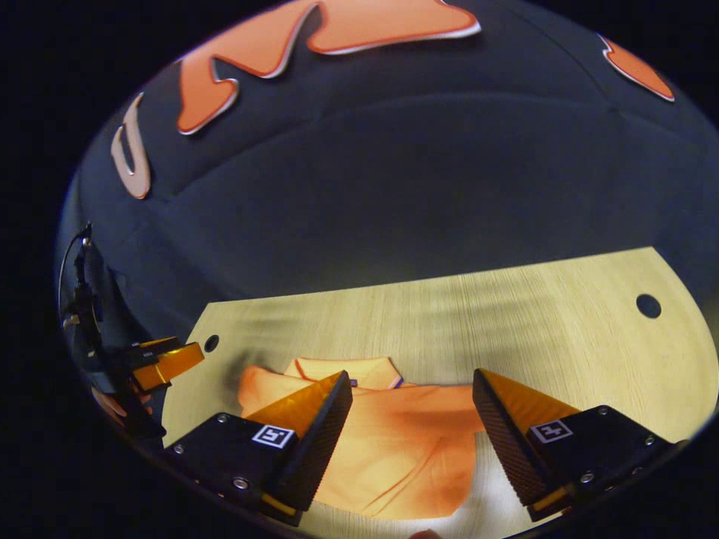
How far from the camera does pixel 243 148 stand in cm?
23.1

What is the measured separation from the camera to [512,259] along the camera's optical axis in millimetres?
308

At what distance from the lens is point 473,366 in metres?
0.24

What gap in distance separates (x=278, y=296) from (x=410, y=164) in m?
0.39

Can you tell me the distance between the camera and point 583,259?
10.82 inches

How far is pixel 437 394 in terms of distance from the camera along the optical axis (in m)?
0.22

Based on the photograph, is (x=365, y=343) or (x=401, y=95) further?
(x=365, y=343)

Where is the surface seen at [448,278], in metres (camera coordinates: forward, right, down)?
(0.370, 0.143, 0.016)

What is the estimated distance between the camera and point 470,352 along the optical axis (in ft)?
0.84

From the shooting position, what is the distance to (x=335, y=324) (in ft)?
1.25

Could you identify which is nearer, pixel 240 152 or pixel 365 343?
pixel 240 152

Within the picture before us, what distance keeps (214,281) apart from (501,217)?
0.55 m

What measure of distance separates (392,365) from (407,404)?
65 millimetres

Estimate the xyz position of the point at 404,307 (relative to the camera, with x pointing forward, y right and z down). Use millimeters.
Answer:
(358, 68, 66)

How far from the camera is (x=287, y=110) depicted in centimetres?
18.9

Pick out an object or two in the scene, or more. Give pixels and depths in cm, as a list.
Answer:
- shirt [404,442]: 19.1 cm

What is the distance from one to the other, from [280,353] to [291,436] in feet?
1.08

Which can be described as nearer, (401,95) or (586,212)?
(401,95)
